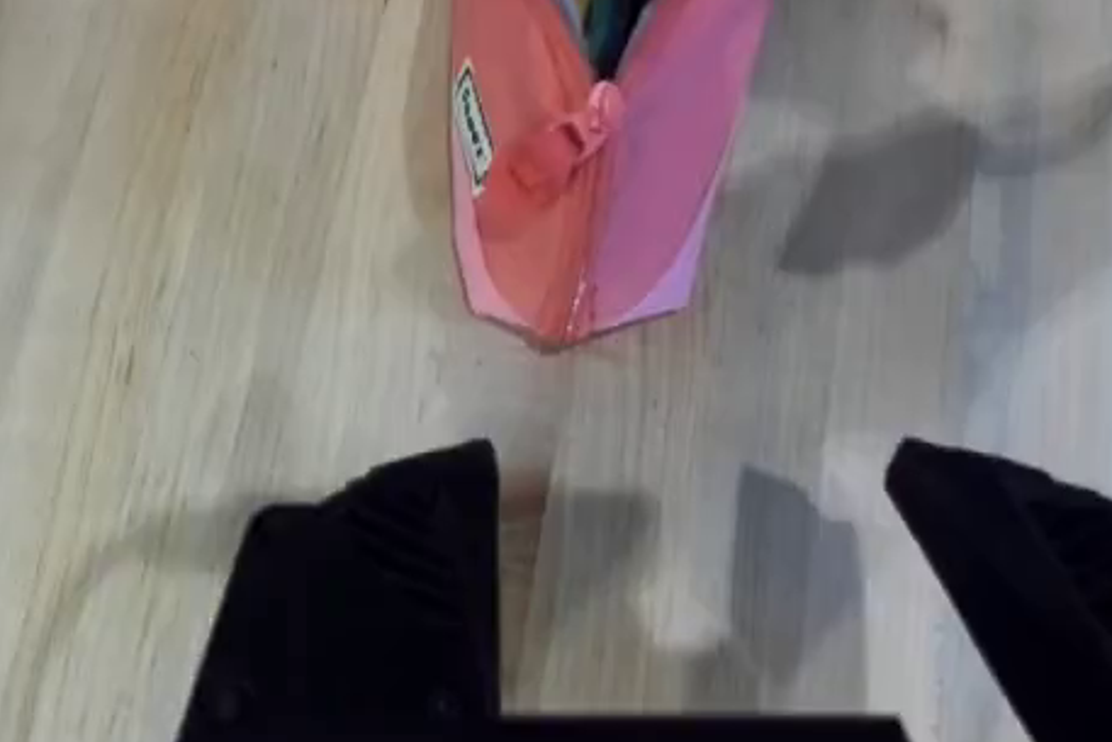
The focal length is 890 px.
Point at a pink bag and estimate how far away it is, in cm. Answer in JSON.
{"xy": [585, 154], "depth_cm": 22.3}
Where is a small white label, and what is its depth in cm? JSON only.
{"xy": [470, 125], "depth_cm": 27.8}
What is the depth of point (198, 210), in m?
0.309
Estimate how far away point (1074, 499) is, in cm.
17.9
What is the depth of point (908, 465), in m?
0.195
